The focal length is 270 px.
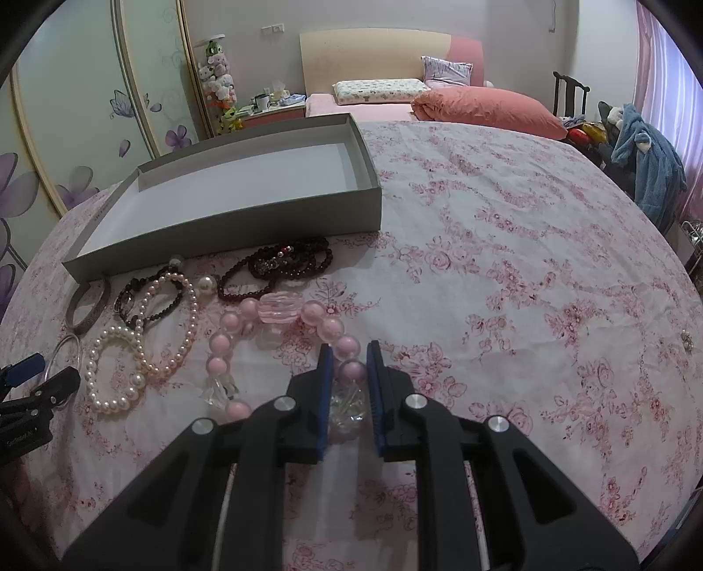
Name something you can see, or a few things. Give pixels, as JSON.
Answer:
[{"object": "dark bead strands", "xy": [281, 268]}, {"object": "pink bead bracelet", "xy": [273, 334]}, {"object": "pearl bracelet", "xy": [119, 374]}]

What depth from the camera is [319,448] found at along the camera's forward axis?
0.062 metres

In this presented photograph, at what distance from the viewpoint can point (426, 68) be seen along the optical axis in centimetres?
152.1

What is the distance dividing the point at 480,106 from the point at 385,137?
0.958 meters

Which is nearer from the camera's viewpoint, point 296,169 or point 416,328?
point 416,328

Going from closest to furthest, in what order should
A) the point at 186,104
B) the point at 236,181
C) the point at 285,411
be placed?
the point at 285,411 → the point at 236,181 → the point at 186,104

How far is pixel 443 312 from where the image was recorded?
5.63 inches

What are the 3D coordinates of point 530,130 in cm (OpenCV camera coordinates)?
(82.8, -71.8, 88.2)

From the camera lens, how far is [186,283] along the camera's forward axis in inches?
6.31

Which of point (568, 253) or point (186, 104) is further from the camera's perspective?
point (186, 104)

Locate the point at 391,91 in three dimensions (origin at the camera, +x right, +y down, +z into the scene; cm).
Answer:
(26.9, -127.9, 141.7)

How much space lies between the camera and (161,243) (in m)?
0.168

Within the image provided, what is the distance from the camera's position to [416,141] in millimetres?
303

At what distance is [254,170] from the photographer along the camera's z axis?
272 mm

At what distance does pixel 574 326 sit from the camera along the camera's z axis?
0.416ft

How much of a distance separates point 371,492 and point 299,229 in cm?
16.0

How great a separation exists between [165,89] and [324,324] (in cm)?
204.4

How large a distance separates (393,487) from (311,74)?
2286 millimetres
